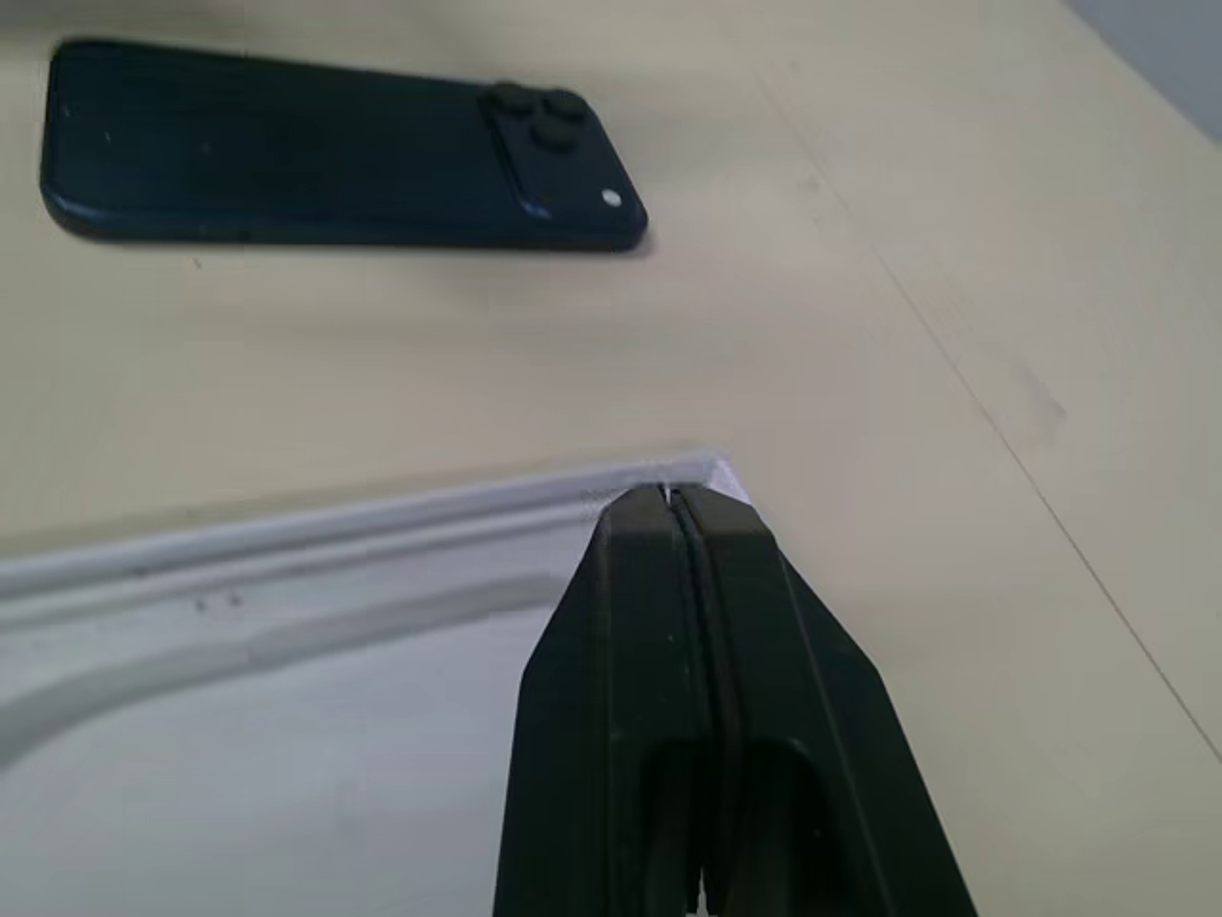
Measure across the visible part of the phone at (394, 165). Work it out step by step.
Physical span ~ 16.5 cm
Opposite edges: (44, 134), (630, 186)
Apparent span = sqrt((630 - 44)**2 + (186 - 134)**2) = 588 px
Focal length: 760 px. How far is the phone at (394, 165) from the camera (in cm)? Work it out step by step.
Distance from the camera = focal length * physical span / apparent span = 760 * 16.5 / 588 = 21.3 cm
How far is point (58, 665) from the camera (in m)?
0.13
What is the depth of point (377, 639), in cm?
15.1
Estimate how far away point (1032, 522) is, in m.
0.24
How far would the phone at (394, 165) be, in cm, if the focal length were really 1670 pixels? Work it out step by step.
Distance from the camera = focal length * physical span / apparent span = 1670 * 16.5 / 588 = 46.9 cm
